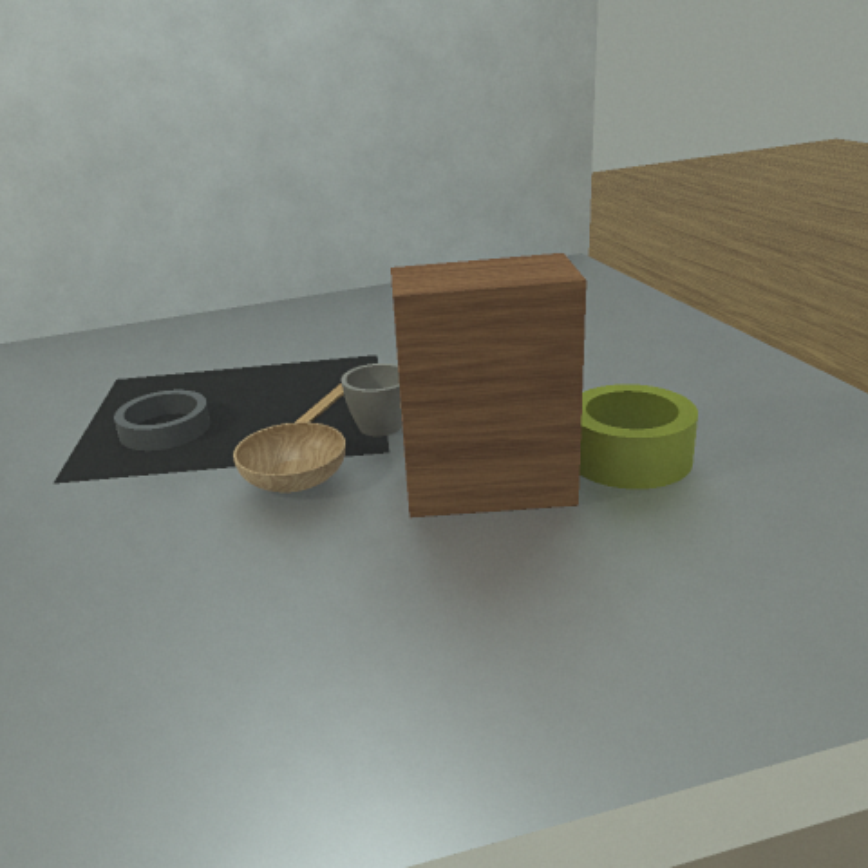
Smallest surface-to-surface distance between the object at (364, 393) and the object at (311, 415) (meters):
0.048
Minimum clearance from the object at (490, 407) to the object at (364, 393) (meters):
0.064
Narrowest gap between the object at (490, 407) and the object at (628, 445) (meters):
0.007
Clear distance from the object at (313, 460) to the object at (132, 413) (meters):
0.094
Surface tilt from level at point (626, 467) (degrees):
90
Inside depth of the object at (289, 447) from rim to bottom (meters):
0.028
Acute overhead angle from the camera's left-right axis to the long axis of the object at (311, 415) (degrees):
68
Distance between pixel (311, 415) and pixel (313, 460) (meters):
0.098
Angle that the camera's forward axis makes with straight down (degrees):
63
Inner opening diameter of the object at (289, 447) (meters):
0.096
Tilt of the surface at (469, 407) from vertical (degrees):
0
